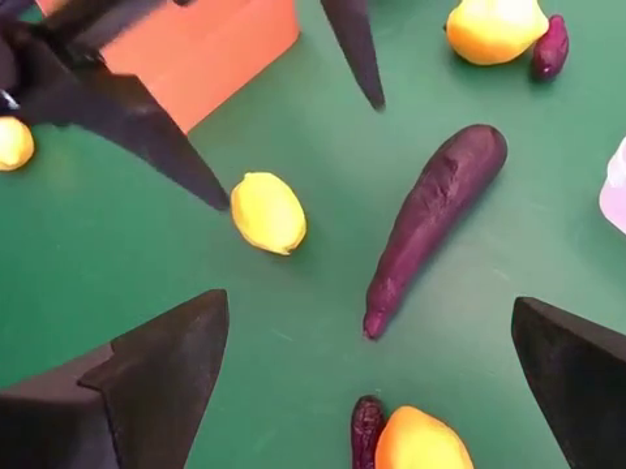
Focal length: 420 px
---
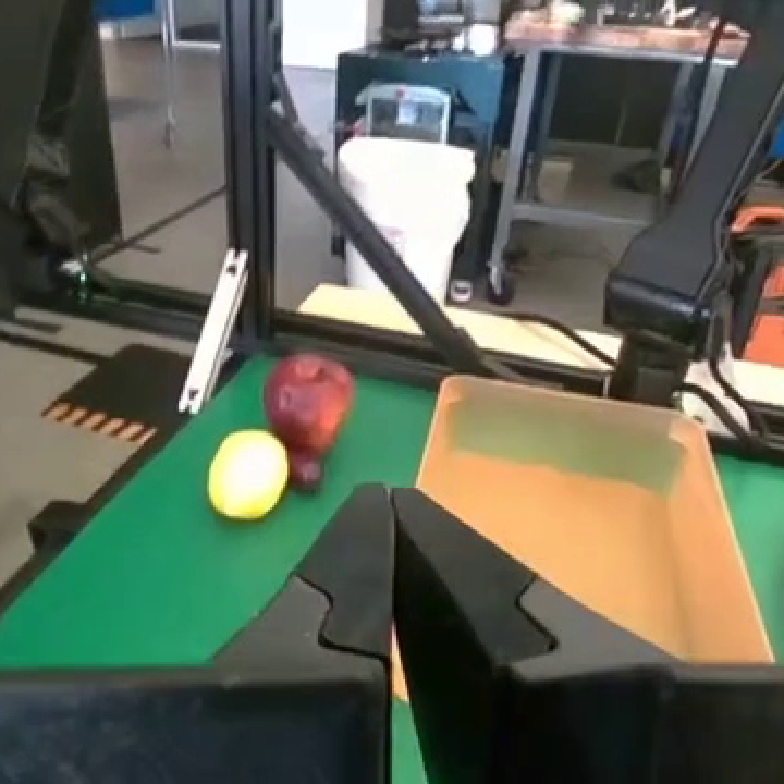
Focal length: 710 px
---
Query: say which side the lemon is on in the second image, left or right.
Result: left
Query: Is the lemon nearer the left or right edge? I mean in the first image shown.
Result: right
